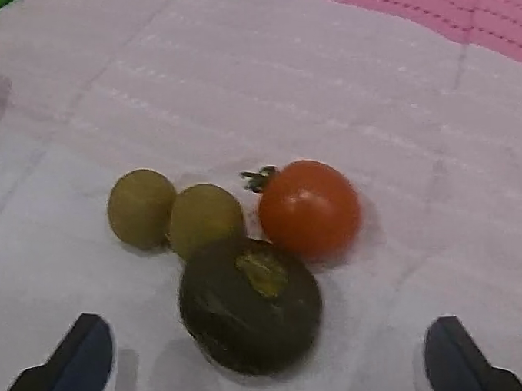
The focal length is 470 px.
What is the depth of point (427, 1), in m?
0.231
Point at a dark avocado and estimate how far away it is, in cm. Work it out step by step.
Pixel: (250, 302)
Endpoints: (179, 292), (320, 320)
Size in pixels = √((320 − 179)² + (320 − 292)²) = 144 px
Actual size ≈ 3.8 cm
Depth = focal length × actual size / size in pixels = 470 × 3.8 / 144 = 12.4 cm
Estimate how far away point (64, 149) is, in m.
0.190
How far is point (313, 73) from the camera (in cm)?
20.4
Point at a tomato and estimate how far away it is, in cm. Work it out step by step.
Pixel: (310, 204)
Endpoints: (293, 162), (323, 258)
Size in pixels = √((323 − 293)² + (258 − 162)²) = 101 px
Actual size ≈ 3.0 cm
Depth = focal length × actual size / size in pixels = 470 × 3.0 / 101 = 14.0 cm
